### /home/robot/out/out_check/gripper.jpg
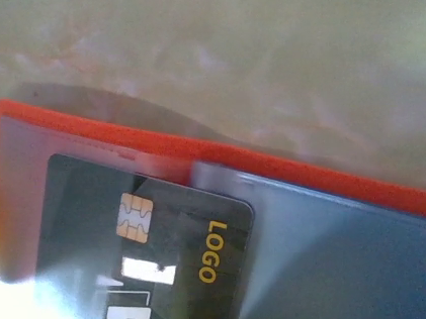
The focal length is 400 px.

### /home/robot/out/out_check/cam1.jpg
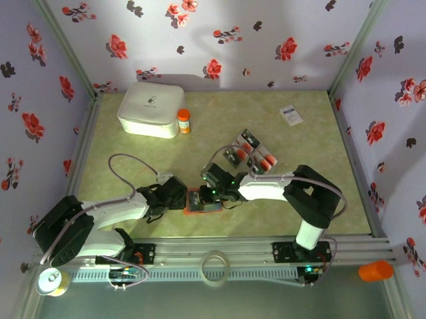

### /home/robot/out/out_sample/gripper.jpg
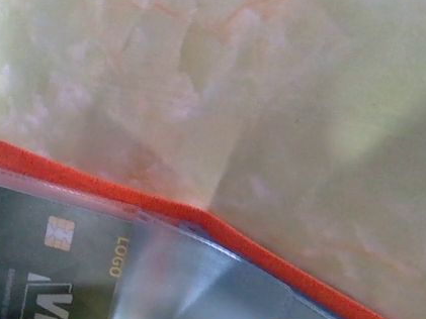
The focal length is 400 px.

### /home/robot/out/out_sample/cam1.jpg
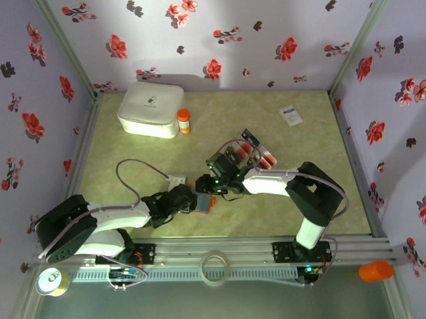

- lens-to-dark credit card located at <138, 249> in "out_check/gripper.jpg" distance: 99 millimeters.
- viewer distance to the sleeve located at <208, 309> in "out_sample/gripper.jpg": 115 millimeters.
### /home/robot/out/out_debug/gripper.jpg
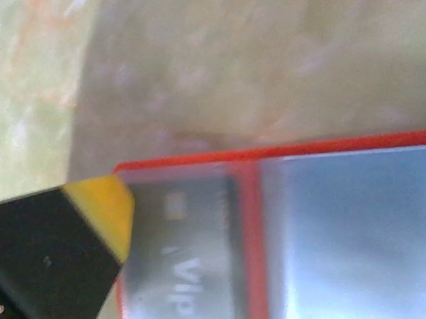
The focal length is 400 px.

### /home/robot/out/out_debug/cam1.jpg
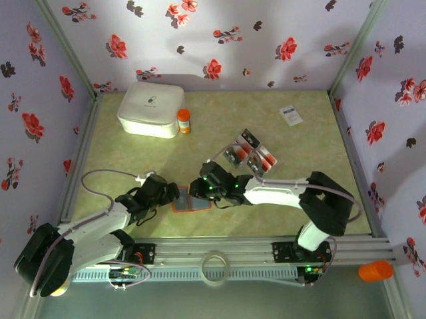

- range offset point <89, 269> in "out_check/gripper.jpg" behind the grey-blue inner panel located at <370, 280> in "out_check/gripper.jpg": 28 millimeters.
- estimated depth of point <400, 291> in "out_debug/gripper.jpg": 129 millimeters.
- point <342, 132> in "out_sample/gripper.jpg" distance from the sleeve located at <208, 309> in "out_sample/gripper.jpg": 63 millimeters.
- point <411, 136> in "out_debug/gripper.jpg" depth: 129 millimeters.
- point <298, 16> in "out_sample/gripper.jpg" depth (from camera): 105 millimeters.
